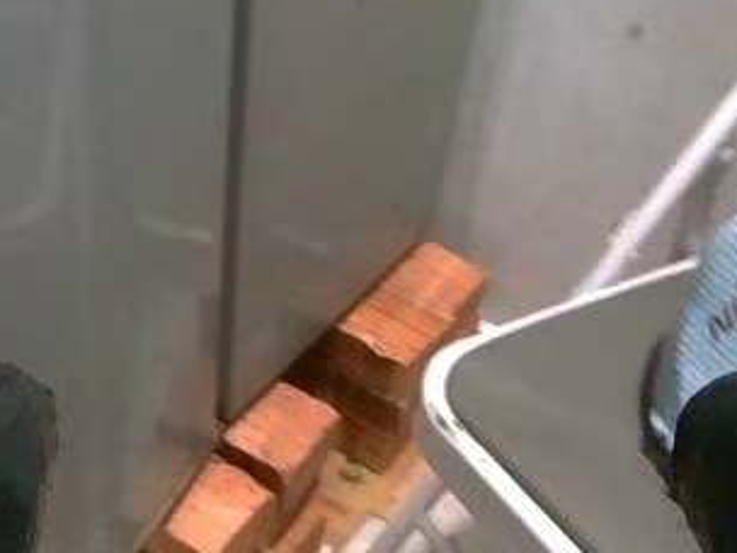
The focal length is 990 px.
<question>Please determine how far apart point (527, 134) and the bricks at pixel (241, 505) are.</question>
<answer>49.1 cm</answer>
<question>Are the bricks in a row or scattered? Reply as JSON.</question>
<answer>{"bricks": "in a row"}</answer>
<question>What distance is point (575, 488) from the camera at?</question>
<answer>59.9 cm</answer>
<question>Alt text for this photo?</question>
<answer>Reddish-orange bricks lined up against a smooth grey panel, beside a white-edged surface.</answer>
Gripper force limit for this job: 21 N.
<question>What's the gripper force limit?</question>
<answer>The gripper force limit is 21 N.</answer>
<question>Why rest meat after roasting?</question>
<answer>Resting lets the juices settle back through the meat, so less runs out when it's carved.</answer>
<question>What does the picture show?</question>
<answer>A close, slightly blurry view of orange-red bricks along the base of a grey panel, with a rounded white-rimmed grey surface and a light blue item at the right, and dark shapes at both side edges.</answer>
